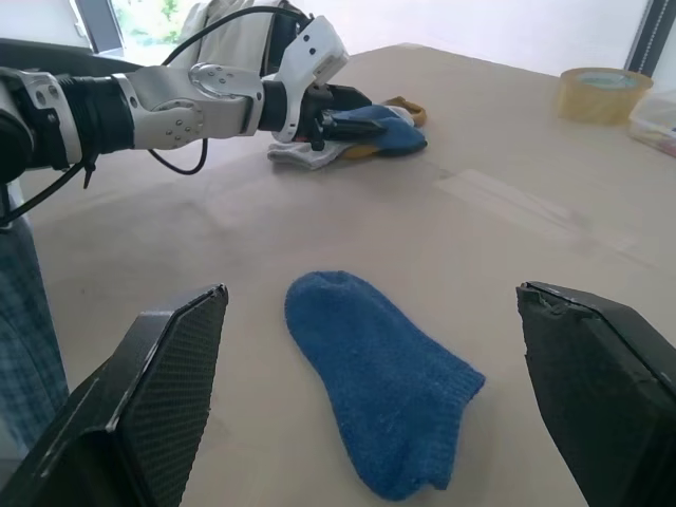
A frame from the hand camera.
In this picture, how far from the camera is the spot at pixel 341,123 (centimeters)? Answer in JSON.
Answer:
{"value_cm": 44.1}
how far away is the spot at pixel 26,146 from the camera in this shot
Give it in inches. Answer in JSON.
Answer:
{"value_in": 11.3}
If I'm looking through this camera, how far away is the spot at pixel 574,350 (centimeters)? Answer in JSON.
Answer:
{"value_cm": 7.5}
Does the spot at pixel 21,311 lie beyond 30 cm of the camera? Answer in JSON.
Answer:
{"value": true}
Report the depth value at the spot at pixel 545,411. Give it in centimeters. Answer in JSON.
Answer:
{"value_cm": 8.4}
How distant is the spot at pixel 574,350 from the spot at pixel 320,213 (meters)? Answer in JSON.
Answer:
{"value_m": 0.334}
